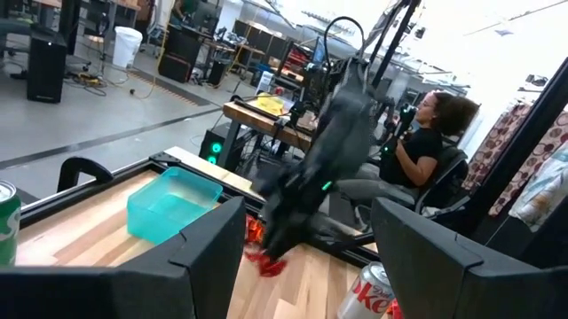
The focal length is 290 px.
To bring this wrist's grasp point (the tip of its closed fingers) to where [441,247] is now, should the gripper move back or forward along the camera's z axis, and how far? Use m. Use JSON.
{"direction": "back", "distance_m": 0.042}

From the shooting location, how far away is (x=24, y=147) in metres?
2.071

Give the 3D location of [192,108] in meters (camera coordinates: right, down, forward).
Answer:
(-1.473, -0.842, 4.516)

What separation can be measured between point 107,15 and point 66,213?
532.4 cm

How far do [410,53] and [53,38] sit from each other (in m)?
4.889

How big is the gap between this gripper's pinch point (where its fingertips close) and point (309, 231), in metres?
0.269

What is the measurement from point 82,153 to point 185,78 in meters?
3.514

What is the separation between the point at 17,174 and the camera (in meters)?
1.802

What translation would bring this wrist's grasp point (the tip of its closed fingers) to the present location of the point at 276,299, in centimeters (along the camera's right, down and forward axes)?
(-2.7, 22.5, 39.6)

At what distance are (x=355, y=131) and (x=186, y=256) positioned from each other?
31.0 centimetres

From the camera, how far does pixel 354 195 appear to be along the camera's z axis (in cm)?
199.6

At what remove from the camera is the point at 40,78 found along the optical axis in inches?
107.58

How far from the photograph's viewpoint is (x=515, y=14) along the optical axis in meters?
4.093

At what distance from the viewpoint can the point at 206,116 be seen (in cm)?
443.6

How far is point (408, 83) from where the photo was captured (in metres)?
4.826

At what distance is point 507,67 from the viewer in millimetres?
4118

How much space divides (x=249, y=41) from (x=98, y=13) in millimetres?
2460

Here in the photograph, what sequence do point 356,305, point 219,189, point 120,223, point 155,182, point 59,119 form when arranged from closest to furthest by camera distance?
point 356,305 → point 120,223 → point 155,182 → point 219,189 → point 59,119

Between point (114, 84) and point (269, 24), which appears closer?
point (114, 84)

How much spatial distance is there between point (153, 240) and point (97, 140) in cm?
253.9

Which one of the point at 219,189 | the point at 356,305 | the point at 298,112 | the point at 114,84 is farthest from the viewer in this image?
the point at 114,84

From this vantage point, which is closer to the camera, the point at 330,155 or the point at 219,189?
the point at 330,155

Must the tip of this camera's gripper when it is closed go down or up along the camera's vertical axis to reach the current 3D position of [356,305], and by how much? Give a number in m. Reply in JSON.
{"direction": "down", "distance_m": 0.223}

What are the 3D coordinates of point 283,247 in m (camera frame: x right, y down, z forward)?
(-0.003, 0.121, 0.405)

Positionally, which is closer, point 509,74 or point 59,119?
point 59,119

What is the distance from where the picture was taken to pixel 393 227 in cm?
8.9

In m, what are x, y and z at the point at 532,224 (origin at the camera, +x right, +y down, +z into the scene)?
(1.922, 0.490, 2.218)
